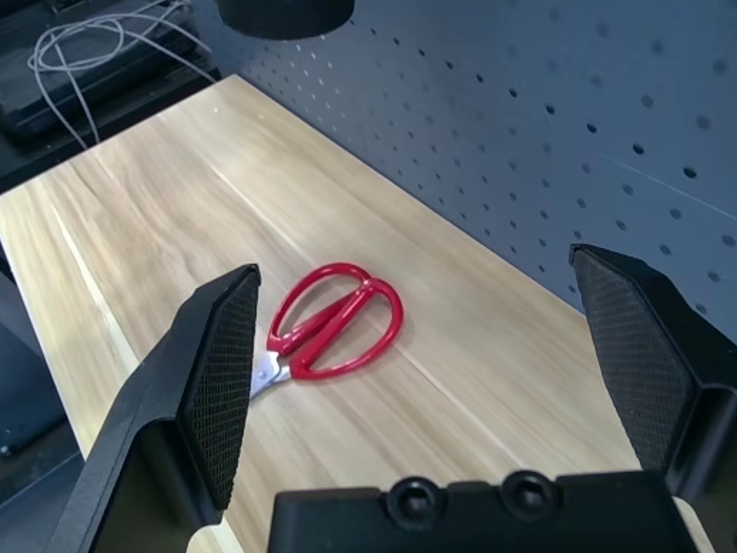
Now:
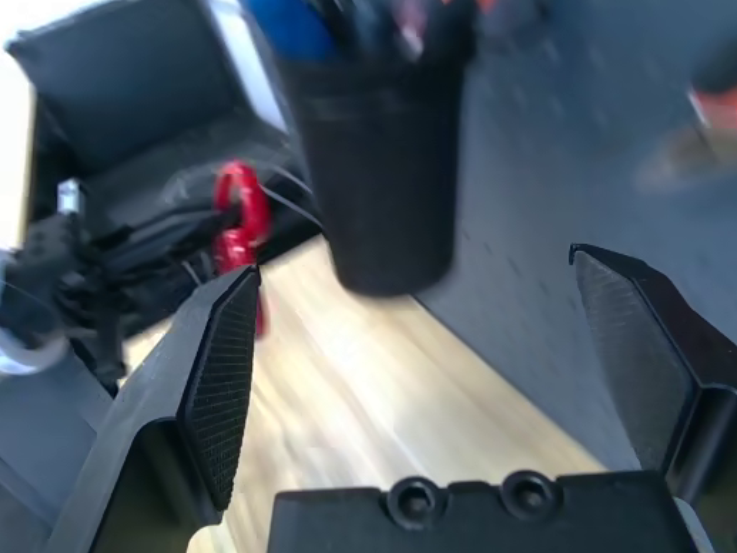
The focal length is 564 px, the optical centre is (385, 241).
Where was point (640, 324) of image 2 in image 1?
on the gripper
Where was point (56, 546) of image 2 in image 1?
on the gripper
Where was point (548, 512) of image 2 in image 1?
on the gripper
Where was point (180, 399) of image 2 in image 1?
on the gripper
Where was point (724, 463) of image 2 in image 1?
on the gripper
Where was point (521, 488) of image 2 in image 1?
on the gripper
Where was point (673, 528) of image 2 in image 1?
on the gripper
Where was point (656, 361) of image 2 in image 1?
on the gripper
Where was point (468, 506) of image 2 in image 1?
on the gripper
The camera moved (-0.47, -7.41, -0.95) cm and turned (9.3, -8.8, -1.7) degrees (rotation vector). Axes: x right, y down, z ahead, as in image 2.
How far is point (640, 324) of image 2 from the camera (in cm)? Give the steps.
Same point in image 1: it moves with the camera, so can't triangulate
Depth by eye: about 9.8 cm
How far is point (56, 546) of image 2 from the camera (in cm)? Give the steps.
Same point in image 1: it moves with the camera, so can't triangulate
Depth by eye: about 6.4 cm
